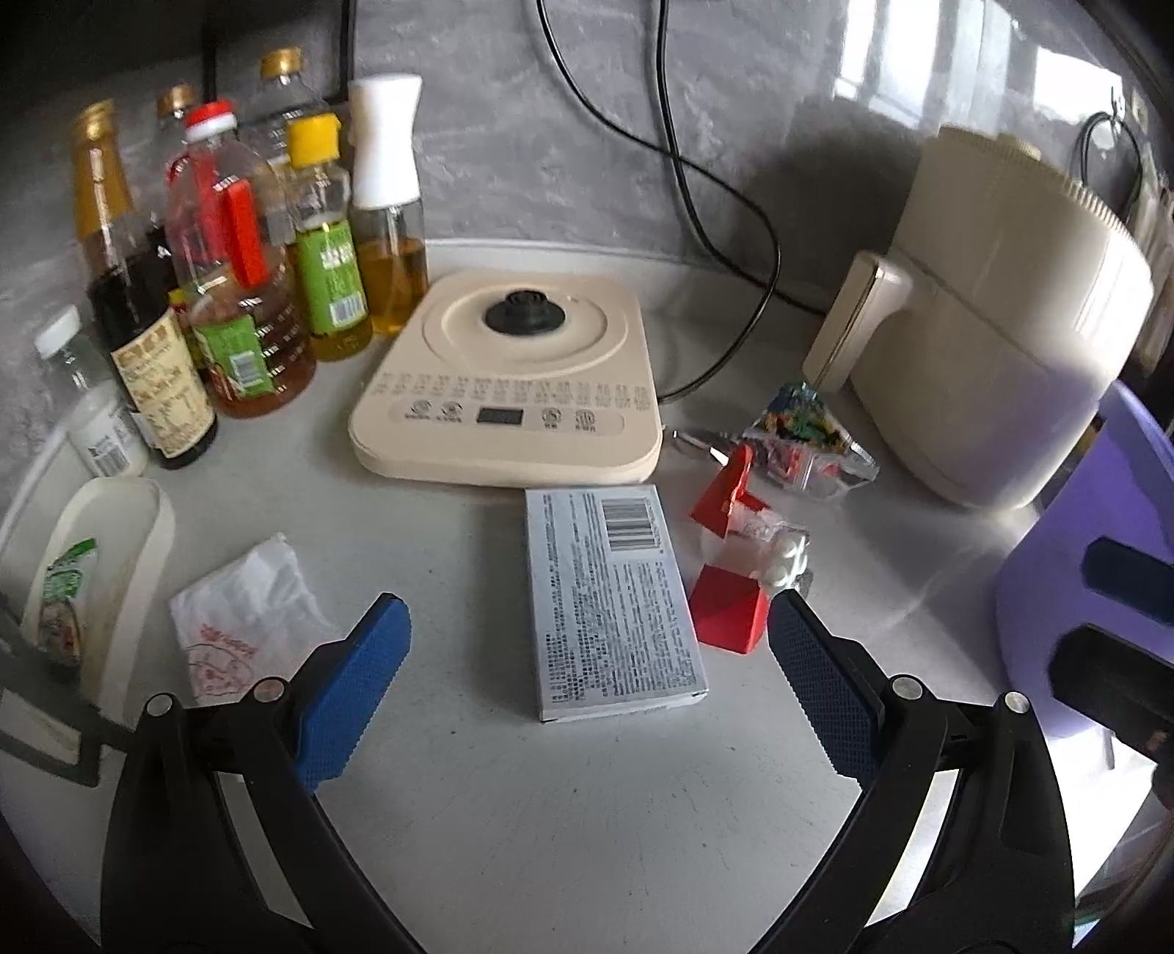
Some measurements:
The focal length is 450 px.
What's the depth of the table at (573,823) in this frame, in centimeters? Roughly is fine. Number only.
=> 13
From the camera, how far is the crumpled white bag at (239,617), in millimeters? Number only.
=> 153
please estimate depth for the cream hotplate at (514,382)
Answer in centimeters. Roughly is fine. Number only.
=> 26
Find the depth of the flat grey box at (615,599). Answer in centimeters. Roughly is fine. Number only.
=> 17
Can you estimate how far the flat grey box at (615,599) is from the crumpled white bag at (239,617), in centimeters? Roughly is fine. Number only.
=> 17
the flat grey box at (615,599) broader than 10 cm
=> no
